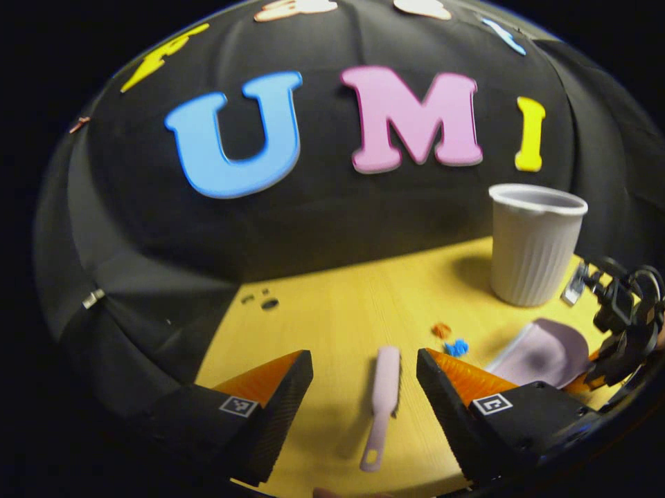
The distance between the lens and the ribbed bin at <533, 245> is 26 cm.
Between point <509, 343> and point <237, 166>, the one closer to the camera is point <509, 343>.
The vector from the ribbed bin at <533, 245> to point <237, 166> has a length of 57 cm.
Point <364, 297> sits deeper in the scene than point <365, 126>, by 13 cm.
